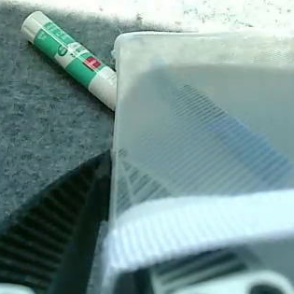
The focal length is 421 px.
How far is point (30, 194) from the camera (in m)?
0.264
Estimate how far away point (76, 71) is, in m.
0.261
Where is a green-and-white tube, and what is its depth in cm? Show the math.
Pixel: (70, 57)
Opposite edges: (64, 70), (83, 47)
Size in the image = √((83 − 64)² + (70 − 47)²) = 30 px
Real size ≈ 1.9 cm
Distance = focal length × real size / size in the image = 421 × 1.9 / 30 = 26.7 cm
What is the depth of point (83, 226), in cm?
10.5
